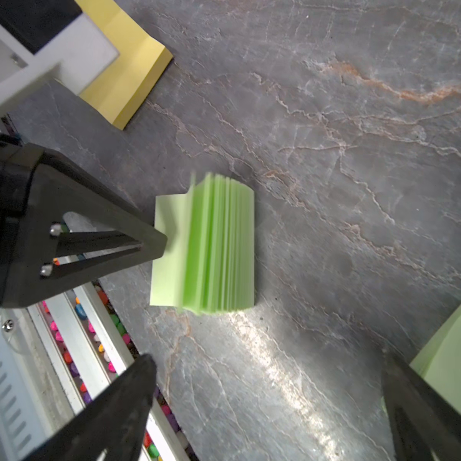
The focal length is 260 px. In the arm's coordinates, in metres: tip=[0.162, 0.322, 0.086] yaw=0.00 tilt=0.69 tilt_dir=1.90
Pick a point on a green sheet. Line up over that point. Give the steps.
Green sheet: pixel (203, 271)
Spot straight below the gripper: (298, 330)
Error right in the image ≈ -0.050 m
Error up in the image ≈ 0.035 m
Image right, in the arm's axes = (cos(yaw), sin(yaw)) = (cos(0.00), sin(0.00)) = (1.000, 0.000)
Image up, in the arm's axes = (-sin(yaw), cos(yaw)) = (0.000, 1.000)
Move = error right × image right + error up × image up = -0.050 × (1.000, 0.000) + 0.035 × (0.000, 1.000) = (-0.050, 0.035) m
Target = tip + move = (0.162, 0.322) + (-0.050, 0.035) = (0.112, 0.357) m
Distance to move = √((-0.050)² + 0.035²) = 0.061 m
Lined up already (within 0.02 m)? 0.061 ≥ 0.02, so no
